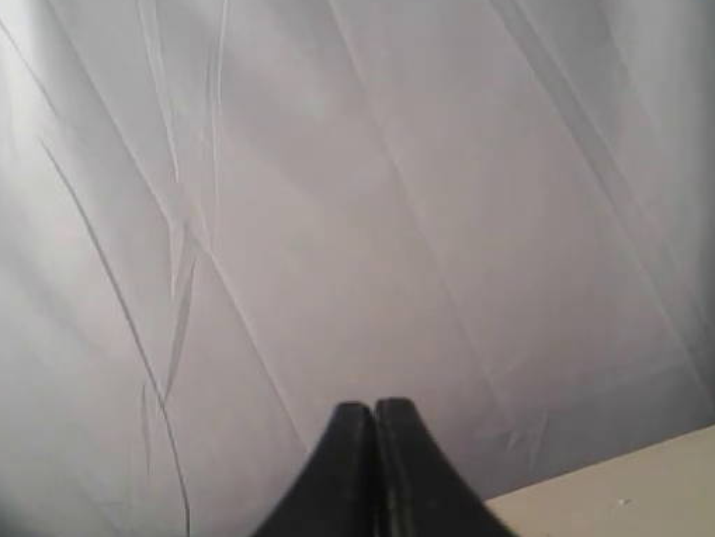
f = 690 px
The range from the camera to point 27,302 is 88 cm.
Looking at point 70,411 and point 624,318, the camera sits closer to point 624,318.
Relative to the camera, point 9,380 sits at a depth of 92 cm.
